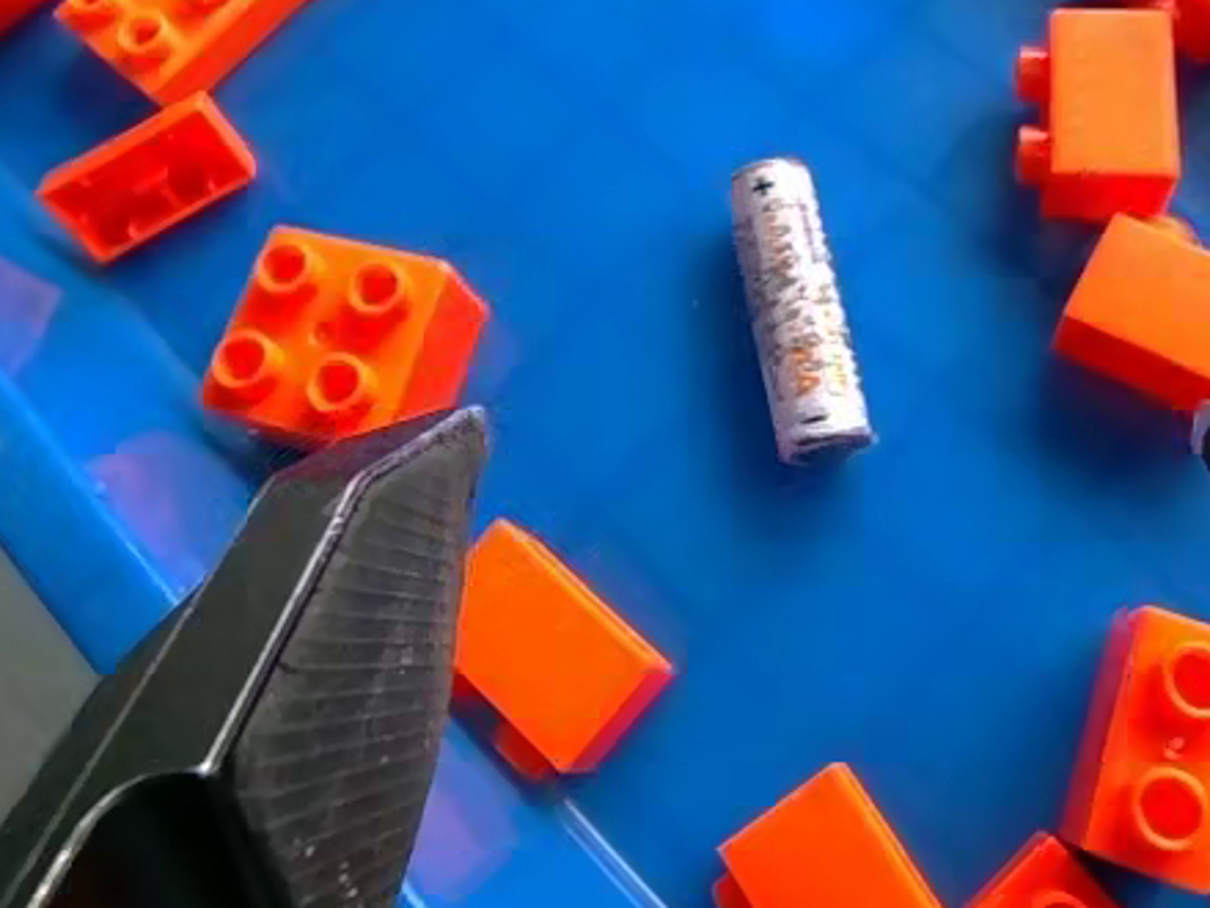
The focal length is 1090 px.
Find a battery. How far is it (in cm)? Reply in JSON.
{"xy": [809, 372], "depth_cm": 14.6}
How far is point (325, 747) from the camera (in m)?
0.066
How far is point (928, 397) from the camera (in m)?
0.160
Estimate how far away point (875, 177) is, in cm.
17.4
